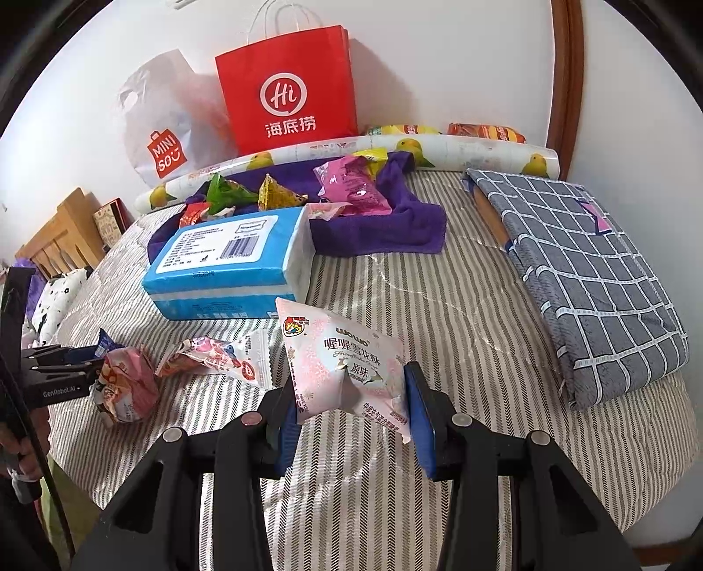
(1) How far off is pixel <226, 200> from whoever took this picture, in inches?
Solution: 13.6 inches, roughly.
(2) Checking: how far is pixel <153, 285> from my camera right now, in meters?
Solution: Estimated at 0.194 meters.
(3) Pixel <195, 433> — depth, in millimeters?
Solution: 155 millimeters, roughly.
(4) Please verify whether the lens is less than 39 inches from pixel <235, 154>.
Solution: yes
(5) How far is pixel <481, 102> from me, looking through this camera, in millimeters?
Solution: It's roughly 420 millimeters from the lens.
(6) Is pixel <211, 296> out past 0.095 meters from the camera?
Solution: yes
